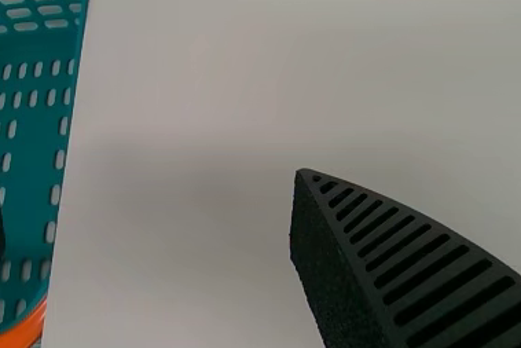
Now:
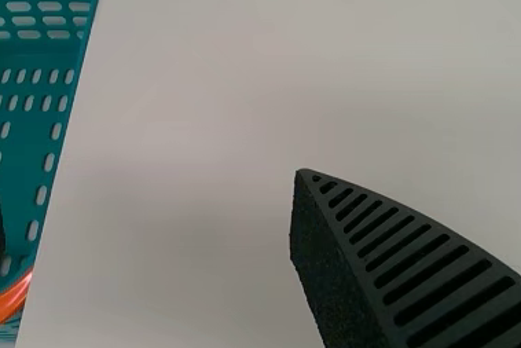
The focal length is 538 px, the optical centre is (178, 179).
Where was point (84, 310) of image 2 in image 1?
[105, 340]
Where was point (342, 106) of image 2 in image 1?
[363, 91]
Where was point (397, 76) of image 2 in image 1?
[422, 52]
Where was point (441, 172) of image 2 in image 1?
[478, 157]
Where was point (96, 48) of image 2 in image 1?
[92, 50]
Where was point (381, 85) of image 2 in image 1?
[404, 64]
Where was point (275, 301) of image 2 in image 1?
[306, 316]
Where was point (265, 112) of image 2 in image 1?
[280, 105]
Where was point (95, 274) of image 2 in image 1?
[113, 300]
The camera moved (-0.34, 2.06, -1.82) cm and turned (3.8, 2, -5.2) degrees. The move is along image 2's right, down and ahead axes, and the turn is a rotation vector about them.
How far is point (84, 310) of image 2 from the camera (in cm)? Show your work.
Match in image 1: (105, 340)
Lens distortion: small
Without the rotation = (105, 340) rotated by (-3.8, -2, 5.2) degrees = (68, 372)
Parallax in y = 372 - 310 = 62 px
Pixels from centre = 372 - 179 = 193 px
Depth = (focal length * move down - pixels from centre * move ahead) / parallax = (538 * 2.06 - 193 * (-1.82)) / 62 = (1108.28 - (-351.26)) / 62 = 1459.54 / 62 = 23.5 cm
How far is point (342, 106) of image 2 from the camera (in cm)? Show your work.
Match in image 1: (363, 91)
Lens distortion: small
Without the rotation = (363, 91) rotated by (-3.8, -2, 5.2) degrees = (346, 144)
Parallax in y = 144 - 106 = 38 px
Pixels from centre = 144 - 179 = -35 px
Depth = (focal length * move down - pixels from centre * move ahead) / parallax = (538 * 2.06 - (-35) * (-1.82)) / 38 = (1108.28 - 63.7) / 38 = 1044.58 / 38 = 27.5 cm
